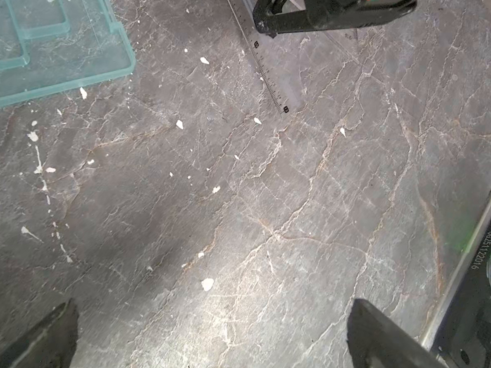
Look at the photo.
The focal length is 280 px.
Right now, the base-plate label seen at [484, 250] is 29 cm from the gripper tips.
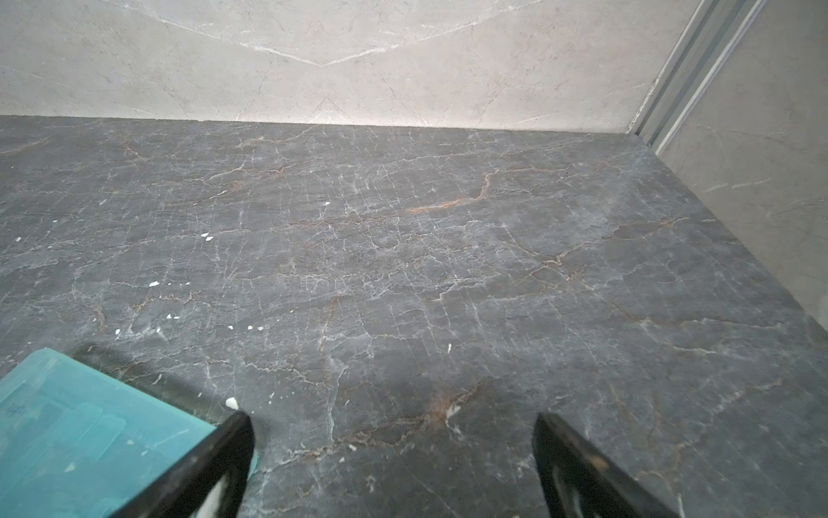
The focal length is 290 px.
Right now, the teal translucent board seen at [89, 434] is 18 cm from the gripper tips.
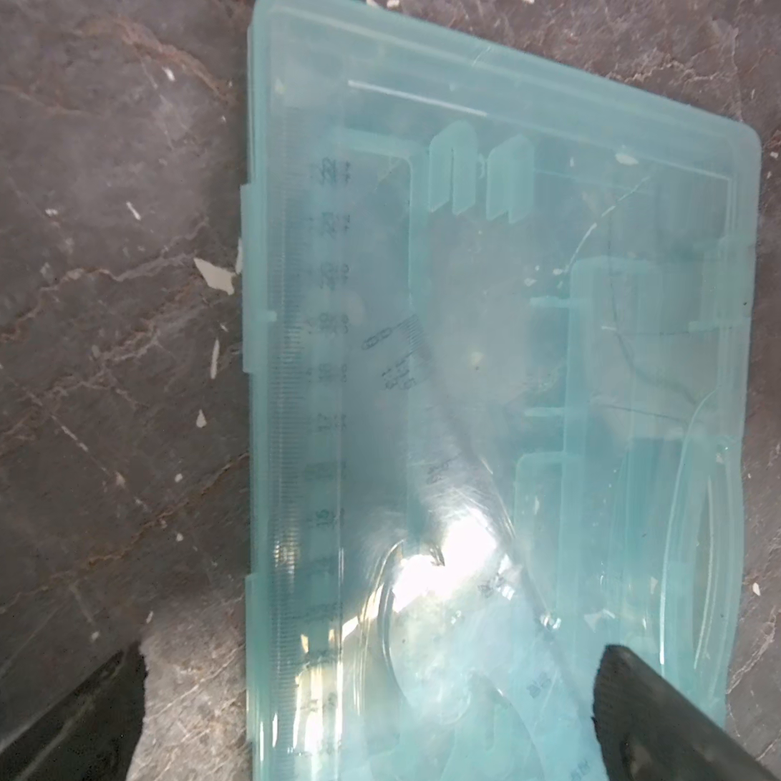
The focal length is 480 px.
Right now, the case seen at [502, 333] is 9 cm from the gripper tips.
